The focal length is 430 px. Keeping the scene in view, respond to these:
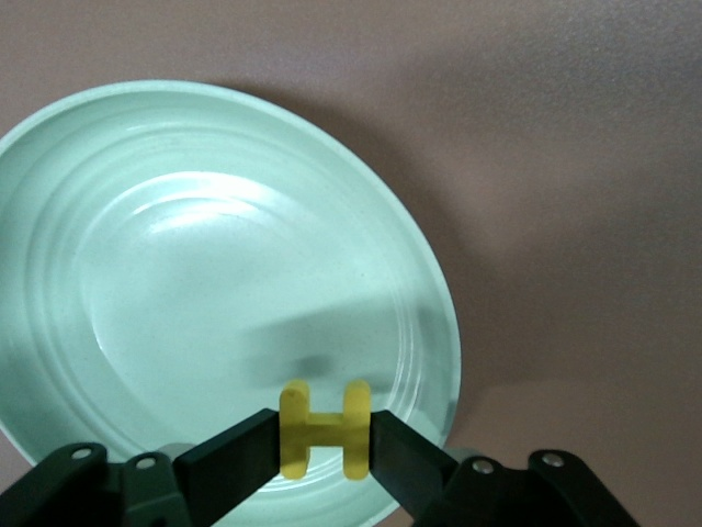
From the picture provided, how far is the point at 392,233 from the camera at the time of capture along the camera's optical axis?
0.478 feet

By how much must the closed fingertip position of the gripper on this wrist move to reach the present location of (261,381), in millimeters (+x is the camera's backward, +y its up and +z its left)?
(-22, 13, 30)

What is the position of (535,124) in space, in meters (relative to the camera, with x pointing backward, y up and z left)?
(-0.146, 0.050, -0.063)

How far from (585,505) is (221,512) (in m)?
0.076

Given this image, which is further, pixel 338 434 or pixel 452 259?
pixel 452 259

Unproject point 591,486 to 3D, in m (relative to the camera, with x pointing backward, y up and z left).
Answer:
(-0.095, -0.049, -0.053)

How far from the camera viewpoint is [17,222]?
0.165m

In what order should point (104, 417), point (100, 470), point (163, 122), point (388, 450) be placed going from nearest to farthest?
1. point (100, 470)
2. point (388, 450)
3. point (163, 122)
4. point (104, 417)

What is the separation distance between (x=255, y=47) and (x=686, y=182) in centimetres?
15.8

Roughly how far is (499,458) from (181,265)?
0.163 metres

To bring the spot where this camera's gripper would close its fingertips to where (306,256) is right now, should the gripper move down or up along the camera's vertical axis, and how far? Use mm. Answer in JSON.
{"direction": "up", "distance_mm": 67}

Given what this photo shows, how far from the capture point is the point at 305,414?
132mm

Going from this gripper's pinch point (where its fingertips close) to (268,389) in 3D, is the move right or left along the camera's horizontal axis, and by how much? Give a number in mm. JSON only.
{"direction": "left", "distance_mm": 28}

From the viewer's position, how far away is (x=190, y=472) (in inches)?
4.23

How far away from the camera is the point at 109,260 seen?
0.178m

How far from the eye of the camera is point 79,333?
0.190 meters

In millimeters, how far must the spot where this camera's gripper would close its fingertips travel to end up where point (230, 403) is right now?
54

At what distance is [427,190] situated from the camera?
0.157 m

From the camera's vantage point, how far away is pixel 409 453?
11.7 cm

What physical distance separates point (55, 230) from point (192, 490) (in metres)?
0.135

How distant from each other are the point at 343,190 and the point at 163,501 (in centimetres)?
10.3

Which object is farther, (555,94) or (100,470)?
(555,94)

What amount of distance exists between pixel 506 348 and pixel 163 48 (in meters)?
0.173

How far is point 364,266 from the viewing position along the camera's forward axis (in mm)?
163

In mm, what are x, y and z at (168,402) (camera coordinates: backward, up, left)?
(-197, -62, 87)

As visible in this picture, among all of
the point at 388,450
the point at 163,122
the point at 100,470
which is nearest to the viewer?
the point at 100,470

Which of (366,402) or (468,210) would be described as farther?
(468,210)
